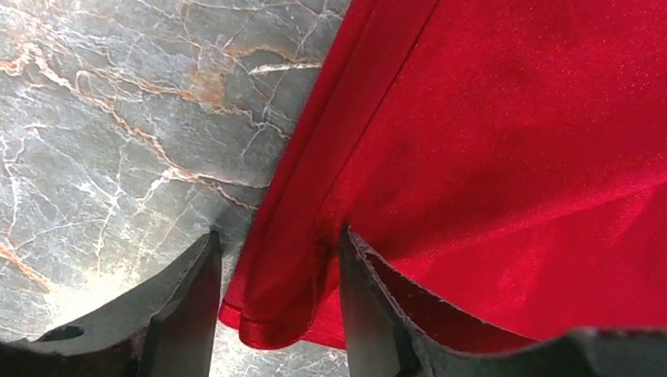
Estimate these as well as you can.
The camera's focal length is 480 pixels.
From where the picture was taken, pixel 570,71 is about 5.2 inches away.
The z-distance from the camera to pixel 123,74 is 4.8 inches.
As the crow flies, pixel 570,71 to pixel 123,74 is 4.7 inches.
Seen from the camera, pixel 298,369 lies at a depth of 7.2 inches.
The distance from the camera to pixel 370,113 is 5.2 inches.
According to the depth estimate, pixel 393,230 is 5.9 inches from the camera.
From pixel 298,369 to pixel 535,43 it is 5.4 inches.
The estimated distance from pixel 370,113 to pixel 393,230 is 1.6 inches.
